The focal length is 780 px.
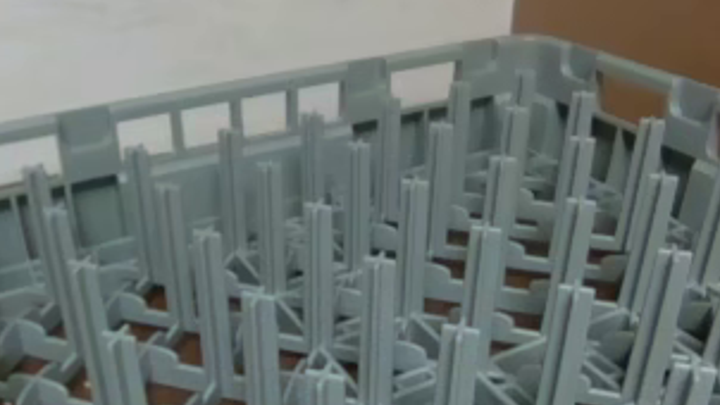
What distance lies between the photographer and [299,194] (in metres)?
0.493

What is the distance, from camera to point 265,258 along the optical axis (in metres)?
0.423

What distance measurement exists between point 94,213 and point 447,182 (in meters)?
0.215

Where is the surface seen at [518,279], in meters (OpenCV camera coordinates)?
(0.092, 0.046, 0.460)

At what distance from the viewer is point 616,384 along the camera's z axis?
1.175 feet

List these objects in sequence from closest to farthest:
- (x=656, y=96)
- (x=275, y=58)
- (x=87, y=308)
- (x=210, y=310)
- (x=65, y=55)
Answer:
1. (x=87, y=308)
2. (x=210, y=310)
3. (x=656, y=96)
4. (x=65, y=55)
5. (x=275, y=58)

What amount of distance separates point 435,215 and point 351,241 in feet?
0.182

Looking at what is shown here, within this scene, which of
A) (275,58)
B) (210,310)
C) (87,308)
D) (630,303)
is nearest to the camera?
(87,308)

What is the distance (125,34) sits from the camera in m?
0.577

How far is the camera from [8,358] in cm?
36.6

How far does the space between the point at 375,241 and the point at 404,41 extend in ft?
0.893

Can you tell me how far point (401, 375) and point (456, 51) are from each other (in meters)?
0.258

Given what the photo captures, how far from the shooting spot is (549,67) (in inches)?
21.90

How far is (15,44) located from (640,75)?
422 millimetres

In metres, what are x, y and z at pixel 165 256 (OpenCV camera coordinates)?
(-0.105, 0.029, 0.410)

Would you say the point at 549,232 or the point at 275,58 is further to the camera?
the point at 275,58

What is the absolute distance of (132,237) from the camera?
466 mm

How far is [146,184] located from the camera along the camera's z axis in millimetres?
437

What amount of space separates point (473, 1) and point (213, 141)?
1.037 feet

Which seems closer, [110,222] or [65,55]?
[110,222]

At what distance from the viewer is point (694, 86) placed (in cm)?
46.2

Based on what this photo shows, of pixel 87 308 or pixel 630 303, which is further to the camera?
pixel 630 303

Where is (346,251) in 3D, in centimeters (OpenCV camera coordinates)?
(-0.8, 2.9, 45.6)
